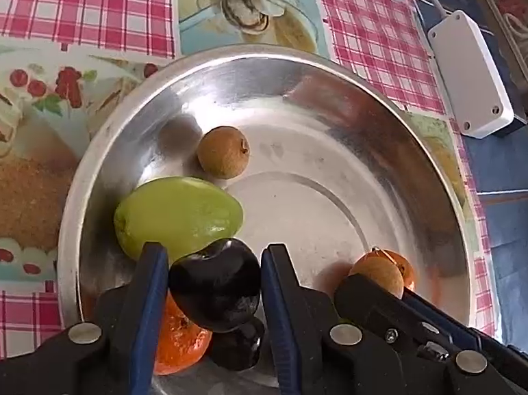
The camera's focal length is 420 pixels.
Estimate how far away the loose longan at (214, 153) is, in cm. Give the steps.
Actual size ~ 2.5 cm
Opposite edges: (196, 153), (249, 153)
Apparent size = 249 - 196 = 53 px
Depth = focal length * actual size / apparent size = 420 * 2.5 / 53 = 19.8 cm
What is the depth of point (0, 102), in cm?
18.1
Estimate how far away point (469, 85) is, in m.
0.32
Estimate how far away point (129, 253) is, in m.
0.16
